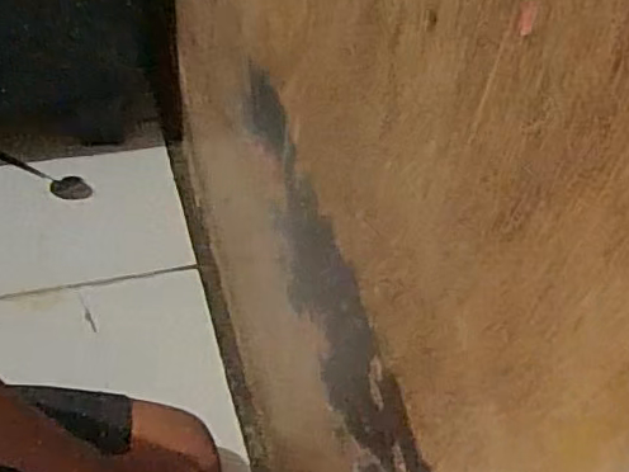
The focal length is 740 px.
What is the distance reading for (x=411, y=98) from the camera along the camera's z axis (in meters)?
0.312

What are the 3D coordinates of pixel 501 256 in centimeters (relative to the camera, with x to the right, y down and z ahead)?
(6.6, 0.7, 26.6)

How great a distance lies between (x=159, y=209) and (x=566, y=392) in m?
0.851

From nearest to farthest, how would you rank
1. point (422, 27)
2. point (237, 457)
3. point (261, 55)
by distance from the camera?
point (422, 27), point (261, 55), point (237, 457)

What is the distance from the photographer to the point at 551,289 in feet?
0.784

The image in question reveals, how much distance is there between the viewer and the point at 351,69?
1.226 ft

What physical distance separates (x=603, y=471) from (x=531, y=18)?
13.8 centimetres

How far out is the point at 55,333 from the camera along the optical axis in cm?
87.9

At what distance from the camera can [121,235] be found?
0.994m

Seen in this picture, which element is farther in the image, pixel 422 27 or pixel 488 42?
pixel 422 27

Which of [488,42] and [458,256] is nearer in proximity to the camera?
[488,42]

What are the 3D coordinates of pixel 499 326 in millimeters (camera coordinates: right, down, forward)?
(68, 34, 277)

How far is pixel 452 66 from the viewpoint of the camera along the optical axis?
0.905 feet

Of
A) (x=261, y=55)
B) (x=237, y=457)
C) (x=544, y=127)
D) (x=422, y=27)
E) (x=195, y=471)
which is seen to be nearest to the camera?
(x=544, y=127)

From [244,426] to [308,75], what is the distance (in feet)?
1.626

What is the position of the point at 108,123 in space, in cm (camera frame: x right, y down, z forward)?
(-30.5, -16.6, 107.6)

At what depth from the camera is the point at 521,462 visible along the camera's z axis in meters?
0.275

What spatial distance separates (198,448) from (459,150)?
462 mm

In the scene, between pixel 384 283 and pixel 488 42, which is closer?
pixel 488 42

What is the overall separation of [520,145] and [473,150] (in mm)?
29

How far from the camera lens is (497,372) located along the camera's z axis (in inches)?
11.07

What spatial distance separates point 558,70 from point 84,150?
95.1cm

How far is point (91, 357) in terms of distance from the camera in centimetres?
86.3
